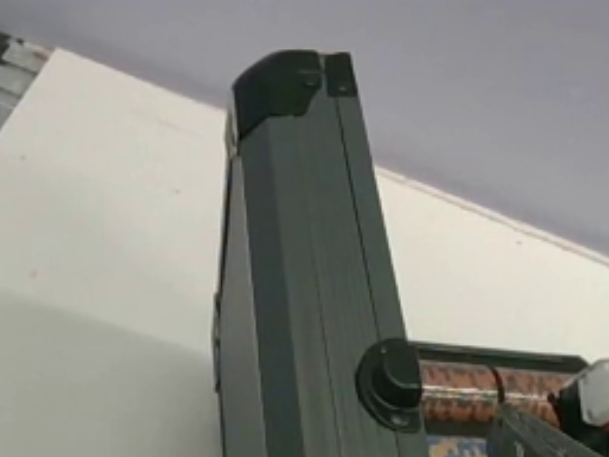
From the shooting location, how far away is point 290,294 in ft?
1.003

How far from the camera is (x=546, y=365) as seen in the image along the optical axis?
58.6 centimetres

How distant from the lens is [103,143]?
0.677 m

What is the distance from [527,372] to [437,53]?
242mm

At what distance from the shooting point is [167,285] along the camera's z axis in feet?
1.997

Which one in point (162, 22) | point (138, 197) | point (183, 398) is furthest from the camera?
point (162, 22)

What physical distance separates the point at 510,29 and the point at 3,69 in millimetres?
379

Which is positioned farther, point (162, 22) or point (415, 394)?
point (162, 22)

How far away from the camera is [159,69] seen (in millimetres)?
733

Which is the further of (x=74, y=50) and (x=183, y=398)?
(x=74, y=50)

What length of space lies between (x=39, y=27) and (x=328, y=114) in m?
0.435

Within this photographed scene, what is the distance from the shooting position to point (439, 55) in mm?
678

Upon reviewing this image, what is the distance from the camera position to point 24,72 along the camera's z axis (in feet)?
2.368

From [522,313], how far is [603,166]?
4.98 inches

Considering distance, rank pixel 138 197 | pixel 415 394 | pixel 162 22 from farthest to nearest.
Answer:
pixel 162 22 > pixel 138 197 > pixel 415 394

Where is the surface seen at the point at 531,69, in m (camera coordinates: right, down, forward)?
(0.159, -0.110, 0.671)

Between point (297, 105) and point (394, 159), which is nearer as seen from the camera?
point (297, 105)

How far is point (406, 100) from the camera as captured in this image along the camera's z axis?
27.81 inches

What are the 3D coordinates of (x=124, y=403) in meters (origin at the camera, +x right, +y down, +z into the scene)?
(-0.107, 0.104, 0.539)

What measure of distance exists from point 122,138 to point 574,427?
44.6cm

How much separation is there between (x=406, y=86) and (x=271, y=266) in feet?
1.336

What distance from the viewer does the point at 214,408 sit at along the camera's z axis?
55.6cm

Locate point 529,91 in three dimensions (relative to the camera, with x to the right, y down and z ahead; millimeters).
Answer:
(160, -97, 682)
